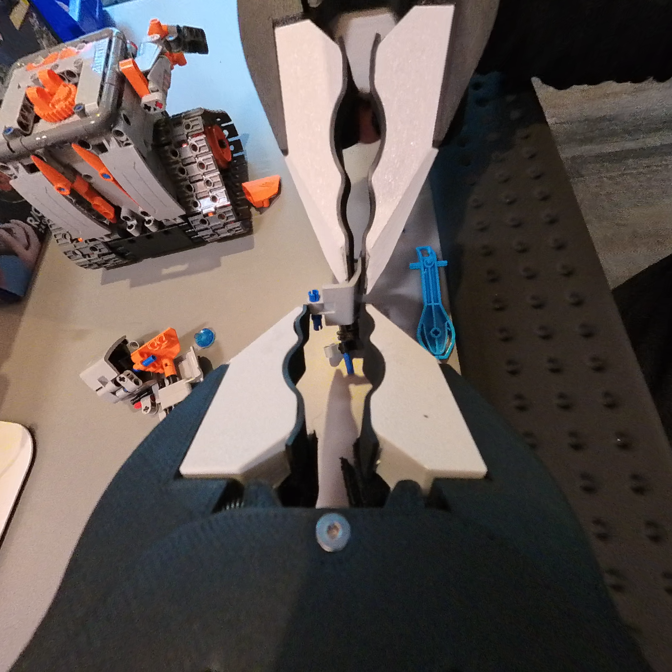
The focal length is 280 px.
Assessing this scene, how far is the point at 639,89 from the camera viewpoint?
47.49 inches

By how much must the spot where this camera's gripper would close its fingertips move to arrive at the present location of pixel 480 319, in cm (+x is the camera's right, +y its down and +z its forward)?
(9.8, 0.4, 4.0)

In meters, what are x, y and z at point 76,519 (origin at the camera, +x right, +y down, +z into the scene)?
(-0.190, 0.134, 0.206)

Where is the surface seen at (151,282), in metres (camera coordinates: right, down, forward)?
(-0.174, -0.051, 0.265)

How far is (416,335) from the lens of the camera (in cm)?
21.3

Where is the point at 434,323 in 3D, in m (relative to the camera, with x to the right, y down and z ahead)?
(0.072, -0.009, 0.204)

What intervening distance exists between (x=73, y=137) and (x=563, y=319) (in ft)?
1.046

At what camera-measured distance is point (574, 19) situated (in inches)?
7.44

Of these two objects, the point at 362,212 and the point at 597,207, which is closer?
the point at 362,212

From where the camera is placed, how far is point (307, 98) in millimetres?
109

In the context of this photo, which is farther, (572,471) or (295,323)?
(572,471)

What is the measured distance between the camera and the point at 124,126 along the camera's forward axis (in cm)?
17.2

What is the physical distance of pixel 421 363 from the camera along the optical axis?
0.308ft

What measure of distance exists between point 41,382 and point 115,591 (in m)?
0.305

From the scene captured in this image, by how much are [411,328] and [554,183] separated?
15.5 centimetres

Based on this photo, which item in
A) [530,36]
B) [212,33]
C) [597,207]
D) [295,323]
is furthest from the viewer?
[597,207]

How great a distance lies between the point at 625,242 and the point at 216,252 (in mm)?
1387

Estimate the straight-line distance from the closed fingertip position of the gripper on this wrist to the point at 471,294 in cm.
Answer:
10.7

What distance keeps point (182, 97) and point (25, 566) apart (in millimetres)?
482

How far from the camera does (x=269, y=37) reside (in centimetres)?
10.5

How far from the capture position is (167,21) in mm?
412

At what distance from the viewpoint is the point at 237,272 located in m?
0.255

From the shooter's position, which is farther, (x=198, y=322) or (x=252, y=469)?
(x=198, y=322)

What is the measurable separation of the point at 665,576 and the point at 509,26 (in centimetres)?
33.6

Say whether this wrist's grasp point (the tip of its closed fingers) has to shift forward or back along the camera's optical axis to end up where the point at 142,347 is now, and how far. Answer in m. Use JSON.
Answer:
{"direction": "forward", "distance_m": 0.060}

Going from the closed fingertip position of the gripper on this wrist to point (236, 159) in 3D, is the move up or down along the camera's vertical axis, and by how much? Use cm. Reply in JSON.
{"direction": "up", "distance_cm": 16.9}

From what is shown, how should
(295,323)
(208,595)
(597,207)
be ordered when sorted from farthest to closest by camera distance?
1. (597,207)
2. (295,323)
3. (208,595)
